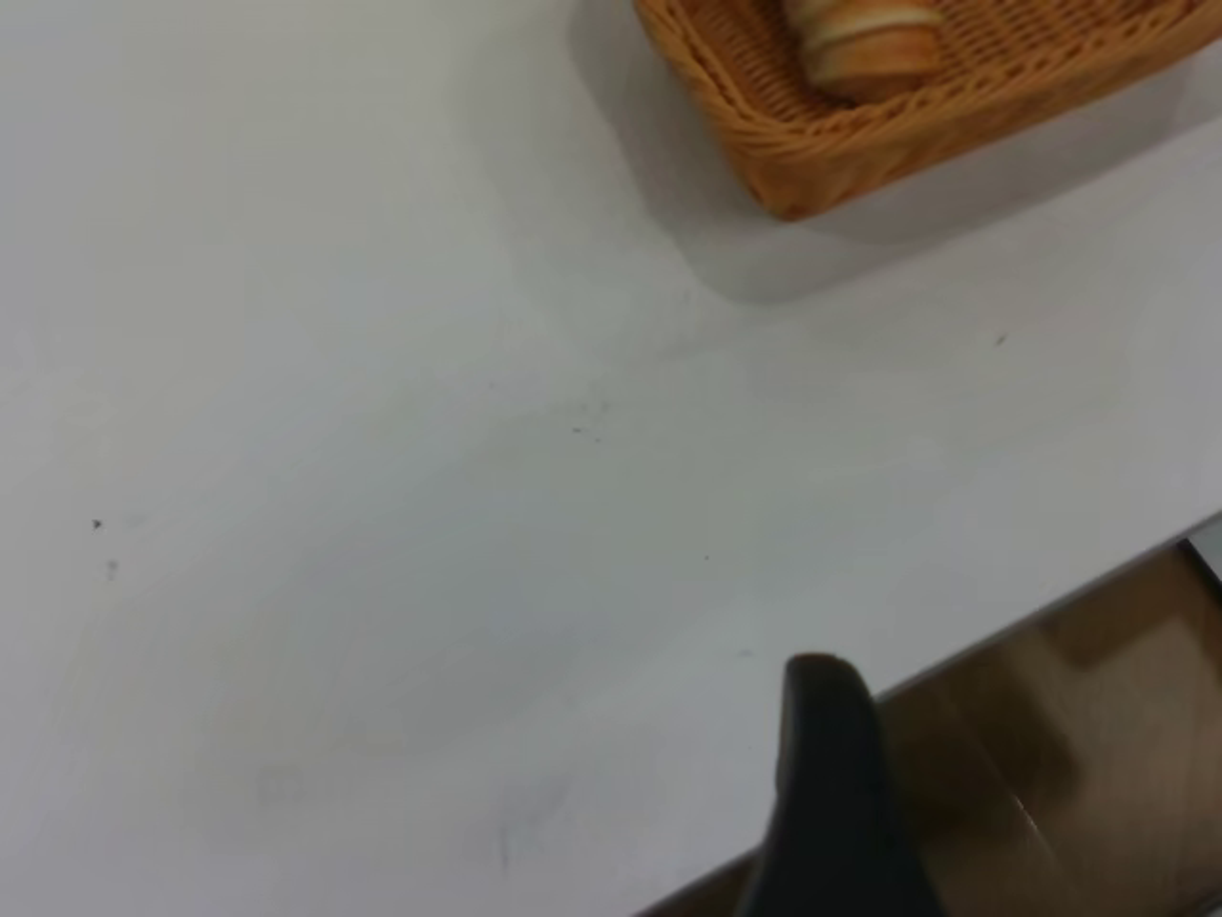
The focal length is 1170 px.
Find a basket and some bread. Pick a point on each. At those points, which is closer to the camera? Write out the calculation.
Basket: pixel (898, 144), depth: about 44.5 cm
Bread: pixel (863, 39), depth: about 50.0 cm
Comparison: 44.5 < 50.0
Closer: basket
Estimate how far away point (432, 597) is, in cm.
44.2
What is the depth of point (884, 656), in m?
0.43
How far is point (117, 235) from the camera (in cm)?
51.9
